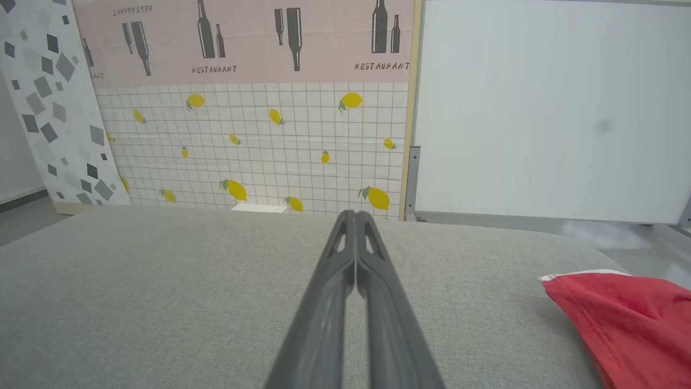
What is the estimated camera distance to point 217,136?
102.6 cm

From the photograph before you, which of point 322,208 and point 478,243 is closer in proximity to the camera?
point 478,243

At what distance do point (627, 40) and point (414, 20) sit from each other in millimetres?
686

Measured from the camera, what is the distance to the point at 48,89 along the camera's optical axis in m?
1.078

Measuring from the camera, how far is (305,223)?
1.616 ft

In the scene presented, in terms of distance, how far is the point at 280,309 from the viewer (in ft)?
0.979

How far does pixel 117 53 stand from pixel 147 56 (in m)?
0.131

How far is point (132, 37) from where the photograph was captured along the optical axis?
0.937m

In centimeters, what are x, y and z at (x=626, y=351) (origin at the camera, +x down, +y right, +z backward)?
(13.5, 23.7, -21.3)

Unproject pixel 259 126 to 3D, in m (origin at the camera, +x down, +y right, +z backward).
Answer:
(-0.243, -0.316, -0.982)

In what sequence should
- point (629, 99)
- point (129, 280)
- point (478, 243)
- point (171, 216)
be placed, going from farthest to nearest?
point (629, 99)
point (171, 216)
point (478, 243)
point (129, 280)

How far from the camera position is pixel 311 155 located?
989 mm

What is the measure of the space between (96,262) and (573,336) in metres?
0.605

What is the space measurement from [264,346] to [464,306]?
0.714ft

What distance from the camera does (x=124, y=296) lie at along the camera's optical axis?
31.5 centimetres

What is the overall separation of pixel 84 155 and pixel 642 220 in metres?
2.357

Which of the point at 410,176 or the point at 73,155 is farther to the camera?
the point at 73,155

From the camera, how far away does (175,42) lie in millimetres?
920

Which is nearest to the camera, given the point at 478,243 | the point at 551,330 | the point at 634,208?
the point at 551,330

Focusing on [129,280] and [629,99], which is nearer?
[129,280]

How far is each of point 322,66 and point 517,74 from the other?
0.652 metres

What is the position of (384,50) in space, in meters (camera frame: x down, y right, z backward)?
(-0.440, 0.120, -0.828)

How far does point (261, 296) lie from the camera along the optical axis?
0.316m
